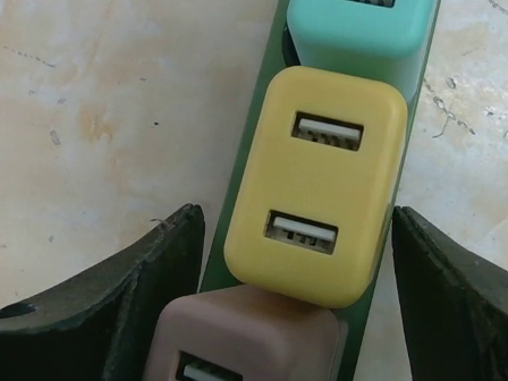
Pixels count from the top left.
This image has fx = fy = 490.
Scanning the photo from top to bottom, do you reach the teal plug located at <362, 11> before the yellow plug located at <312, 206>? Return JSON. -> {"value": "yes"}
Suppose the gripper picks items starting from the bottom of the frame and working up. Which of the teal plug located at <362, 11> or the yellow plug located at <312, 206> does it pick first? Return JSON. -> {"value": "the yellow plug"}
